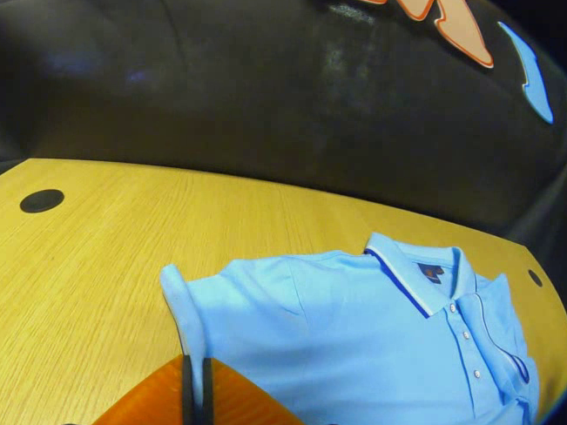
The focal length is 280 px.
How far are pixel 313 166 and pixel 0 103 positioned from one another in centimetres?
45.6

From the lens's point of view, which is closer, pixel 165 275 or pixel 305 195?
pixel 165 275

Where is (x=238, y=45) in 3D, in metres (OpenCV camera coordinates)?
(-0.032, -0.213, 0.258)

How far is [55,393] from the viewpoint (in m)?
0.076

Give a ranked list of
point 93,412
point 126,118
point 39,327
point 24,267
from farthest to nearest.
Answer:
point 126,118, point 24,267, point 39,327, point 93,412

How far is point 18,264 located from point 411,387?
0.309m

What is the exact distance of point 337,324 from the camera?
0.181 meters

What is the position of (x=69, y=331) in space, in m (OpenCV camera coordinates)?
(-0.121, 0.078, 0.112)

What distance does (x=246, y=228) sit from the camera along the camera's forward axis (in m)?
0.256

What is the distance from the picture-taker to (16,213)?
7.14 inches

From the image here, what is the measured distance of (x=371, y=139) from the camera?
0.349 metres

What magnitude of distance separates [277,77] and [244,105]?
2.22 inches

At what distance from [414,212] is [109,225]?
0.430 metres

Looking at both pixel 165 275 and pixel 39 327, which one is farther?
pixel 165 275

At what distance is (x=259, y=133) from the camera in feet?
1.073

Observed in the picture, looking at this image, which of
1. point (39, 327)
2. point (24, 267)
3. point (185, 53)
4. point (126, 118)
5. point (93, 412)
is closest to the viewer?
point (93, 412)

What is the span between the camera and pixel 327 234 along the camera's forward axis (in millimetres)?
285

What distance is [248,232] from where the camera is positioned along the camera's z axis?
251 mm

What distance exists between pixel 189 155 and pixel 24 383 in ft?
1.054

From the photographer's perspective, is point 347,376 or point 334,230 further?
point 334,230

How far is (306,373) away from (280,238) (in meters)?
0.142

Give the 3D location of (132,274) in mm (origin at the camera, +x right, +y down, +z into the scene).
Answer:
(-104, 49, 169)

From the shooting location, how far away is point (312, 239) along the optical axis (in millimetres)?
268
